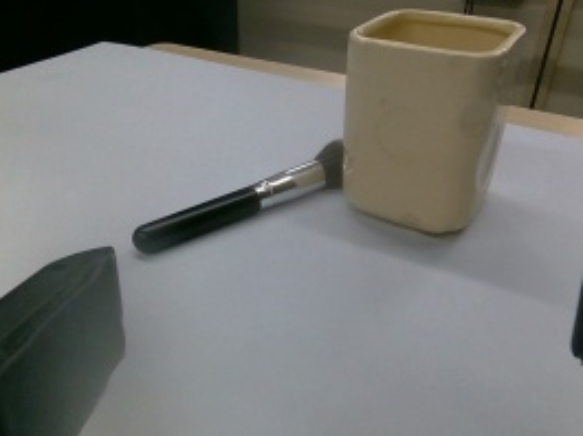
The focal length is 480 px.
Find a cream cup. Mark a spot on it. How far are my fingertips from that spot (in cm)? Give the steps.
Where the fingertips would meet: pixel (342, 260), depth ~ 11.2 cm
Cream cup: pixel (430, 120), depth ~ 24.3 cm
Forward = object depth - fingertip depth = 24.3 - 11.2 = 13.1 cm
Right of the fingertips ~ 5.5 cm
Down from the fingertips ~ -6.4 cm
Total distance = sqrt(forward**2 + right**2 + down**2) = sqrt(13.1**2 + 5.5**2 + (-6.4)**2) = 15.6 cm
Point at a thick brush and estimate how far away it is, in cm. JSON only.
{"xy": [236, 205], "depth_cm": 29.6}
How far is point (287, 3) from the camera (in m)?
1.644
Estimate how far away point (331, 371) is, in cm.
21.0
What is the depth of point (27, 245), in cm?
28.7
